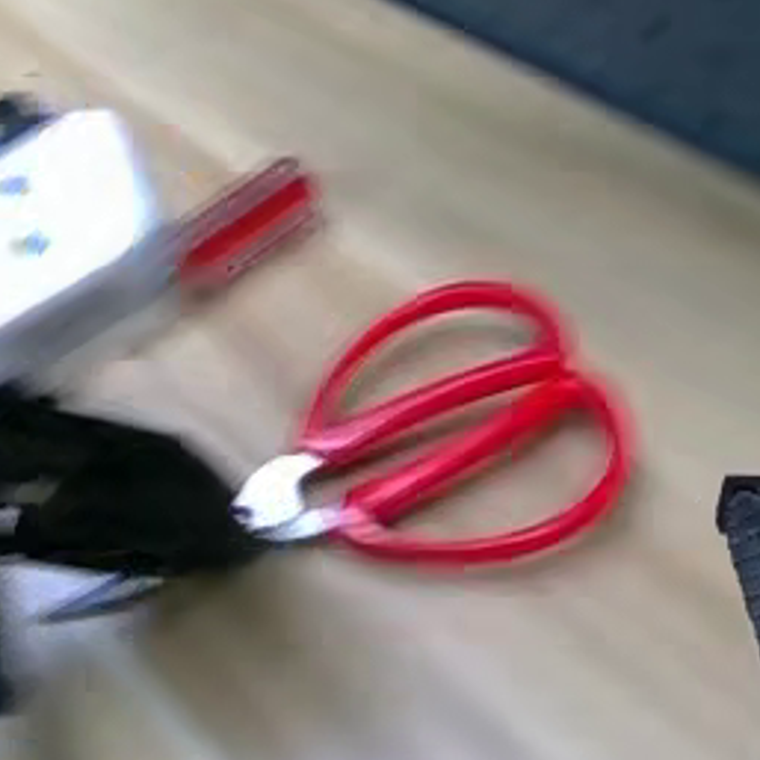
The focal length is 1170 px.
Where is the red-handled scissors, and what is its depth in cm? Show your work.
Pixel: (545, 391)
Opposite edges: (305, 540), (572, 365)
Size in pixels = sqrt((572 - 305)^2 + (540 - 365)^2) = 319 px
Real size: about 8.8 cm
Depth = focal length * real size / size in pixels = 1170 * 8.8 / 319 = 32.3 cm
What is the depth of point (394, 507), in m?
0.31
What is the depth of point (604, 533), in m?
0.30
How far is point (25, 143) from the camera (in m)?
0.23
